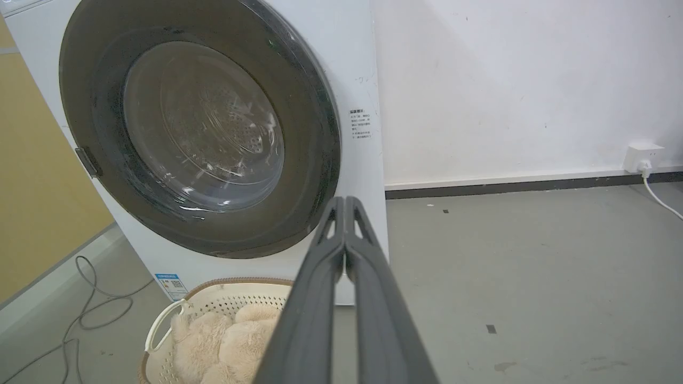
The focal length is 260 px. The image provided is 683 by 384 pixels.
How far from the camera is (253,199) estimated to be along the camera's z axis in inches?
20.79

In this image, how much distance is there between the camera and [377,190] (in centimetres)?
46.2

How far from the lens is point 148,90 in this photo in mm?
446

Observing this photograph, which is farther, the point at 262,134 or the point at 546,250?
the point at 546,250

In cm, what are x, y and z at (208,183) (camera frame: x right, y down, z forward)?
(-27.6, -1.3, 55.1)

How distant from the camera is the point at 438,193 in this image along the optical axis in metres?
1.014

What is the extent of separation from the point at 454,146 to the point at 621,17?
1.852 ft

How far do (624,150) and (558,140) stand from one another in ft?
0.770

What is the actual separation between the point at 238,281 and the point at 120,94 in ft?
1.421

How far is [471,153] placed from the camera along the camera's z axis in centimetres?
92.3

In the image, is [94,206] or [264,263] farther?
[94,206]

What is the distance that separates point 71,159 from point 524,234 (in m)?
1.575

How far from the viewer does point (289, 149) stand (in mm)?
423

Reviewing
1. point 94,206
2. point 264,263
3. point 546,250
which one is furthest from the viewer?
point 94,206

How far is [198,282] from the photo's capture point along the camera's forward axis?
658 millimetres

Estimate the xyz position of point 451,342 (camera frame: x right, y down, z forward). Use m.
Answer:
(0.238, 0.327, 0.552)

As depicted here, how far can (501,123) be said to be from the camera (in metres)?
0.861

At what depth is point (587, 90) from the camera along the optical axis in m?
0.777

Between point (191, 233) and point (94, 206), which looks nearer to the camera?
point (191, 233)

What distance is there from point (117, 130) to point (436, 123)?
853 mm

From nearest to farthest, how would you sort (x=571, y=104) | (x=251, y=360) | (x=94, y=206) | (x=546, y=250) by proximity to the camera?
(x=251, y=360), (x=546, y=250), (x=571, y=104), (x=94, y=206)

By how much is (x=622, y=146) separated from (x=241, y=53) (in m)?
1.199

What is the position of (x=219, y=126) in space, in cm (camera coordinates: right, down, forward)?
(-22.7, -12.0, 49.0)
